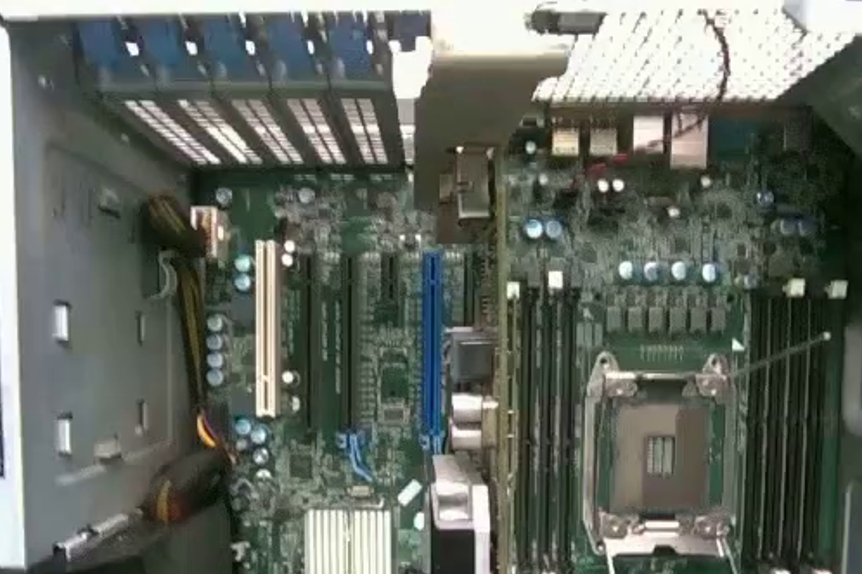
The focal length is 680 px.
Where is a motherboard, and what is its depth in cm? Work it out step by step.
Location: (670, 260)
Edge pixels: (210, 386), (838, 402)
Span in pixels = √((838 - 210)² + (402 - 386)²) = 628 px
Actual span ≈ 32.0 cm
Depth = focal length · actual span / span in pixels = 680 · 32.0 / 628 = 34.6 cm
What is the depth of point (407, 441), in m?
0.350
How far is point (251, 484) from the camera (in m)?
0.353
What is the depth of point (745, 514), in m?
0.347
